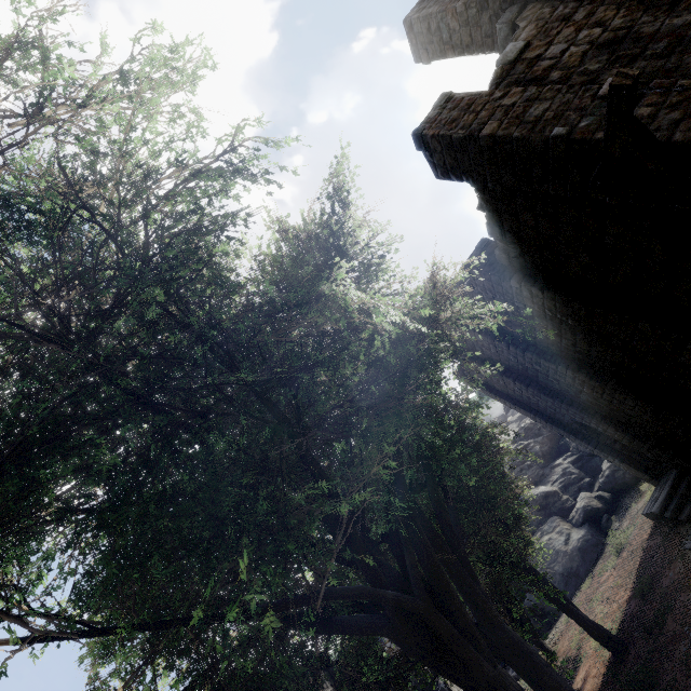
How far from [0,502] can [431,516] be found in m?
7.84

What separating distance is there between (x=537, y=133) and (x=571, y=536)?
28097mm

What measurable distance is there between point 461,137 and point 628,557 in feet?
68.3

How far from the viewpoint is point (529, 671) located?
458cm

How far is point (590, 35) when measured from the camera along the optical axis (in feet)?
23.0

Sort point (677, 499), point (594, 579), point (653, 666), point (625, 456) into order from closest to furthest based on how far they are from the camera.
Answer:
point (653, 666) → point (677, 499) → point (625, 456) → point (594, 579)

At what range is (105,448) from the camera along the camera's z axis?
259 cm

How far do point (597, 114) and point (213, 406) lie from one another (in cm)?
741

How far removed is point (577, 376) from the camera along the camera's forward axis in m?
13.2

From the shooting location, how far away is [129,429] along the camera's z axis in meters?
2.83

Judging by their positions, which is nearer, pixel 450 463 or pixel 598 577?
pixel 450 463

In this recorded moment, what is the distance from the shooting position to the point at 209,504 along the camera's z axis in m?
3.03

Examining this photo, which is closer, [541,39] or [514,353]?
[541,39]

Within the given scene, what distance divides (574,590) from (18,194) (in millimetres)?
31147

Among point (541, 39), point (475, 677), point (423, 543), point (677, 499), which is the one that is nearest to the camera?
point (475, 677)

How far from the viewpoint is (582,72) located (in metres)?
6.66

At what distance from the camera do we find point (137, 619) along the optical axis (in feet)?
8.83

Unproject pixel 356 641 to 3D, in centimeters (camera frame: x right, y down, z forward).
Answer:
(26, 682, 795)

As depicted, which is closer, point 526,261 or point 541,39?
point 541,39

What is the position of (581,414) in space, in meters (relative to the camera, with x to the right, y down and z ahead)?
(11.07, 3.22, 16.22)

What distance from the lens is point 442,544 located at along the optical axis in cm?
569

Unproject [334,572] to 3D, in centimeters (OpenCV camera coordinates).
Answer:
(-17, 350, 533)

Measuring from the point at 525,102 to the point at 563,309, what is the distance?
19.2 ft
